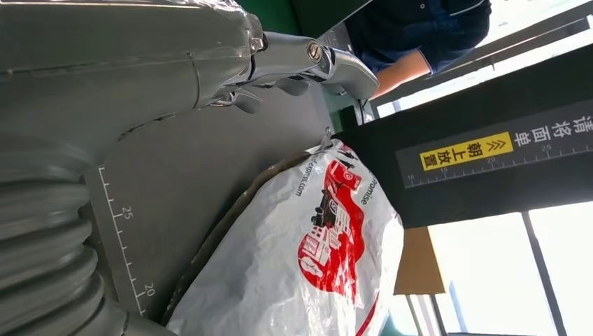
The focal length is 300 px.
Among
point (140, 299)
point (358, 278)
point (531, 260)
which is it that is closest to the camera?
point (140, 299)

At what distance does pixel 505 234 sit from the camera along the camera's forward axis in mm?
2580

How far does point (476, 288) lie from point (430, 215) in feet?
9.785

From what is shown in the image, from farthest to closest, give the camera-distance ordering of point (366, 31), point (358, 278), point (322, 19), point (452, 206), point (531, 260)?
point (531, 260) → point (366, 31) → point (322, 19) → point (452, 206) → point (358, 278)

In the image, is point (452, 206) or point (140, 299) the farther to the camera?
point (452, 206)

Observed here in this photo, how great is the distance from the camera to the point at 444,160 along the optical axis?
34.4 cm

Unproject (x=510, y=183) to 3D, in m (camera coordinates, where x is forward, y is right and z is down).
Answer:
(0.313, 0.223, 0.014)

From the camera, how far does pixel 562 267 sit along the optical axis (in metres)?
2.394

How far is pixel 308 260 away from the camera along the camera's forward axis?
200 mm

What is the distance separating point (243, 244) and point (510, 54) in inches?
112.41

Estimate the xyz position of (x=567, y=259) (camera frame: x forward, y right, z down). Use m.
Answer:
(2.375, 2.150, 0.704)

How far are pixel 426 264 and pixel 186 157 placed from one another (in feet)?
1.287

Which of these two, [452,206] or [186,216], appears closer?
[186,216]

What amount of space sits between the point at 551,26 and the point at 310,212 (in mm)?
2844

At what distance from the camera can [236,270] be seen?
0.582 ft

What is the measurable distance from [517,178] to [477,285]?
2997 mm

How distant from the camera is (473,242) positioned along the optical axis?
2724 mm

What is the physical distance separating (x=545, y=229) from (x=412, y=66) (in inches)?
90.57

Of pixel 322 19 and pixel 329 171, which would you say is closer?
pixel 329 171

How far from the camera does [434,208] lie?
35.7 cm

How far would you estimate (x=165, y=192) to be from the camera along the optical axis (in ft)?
0.688

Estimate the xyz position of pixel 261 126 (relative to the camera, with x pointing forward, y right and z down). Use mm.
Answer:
(333, -38, -48)

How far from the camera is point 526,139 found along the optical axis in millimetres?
301
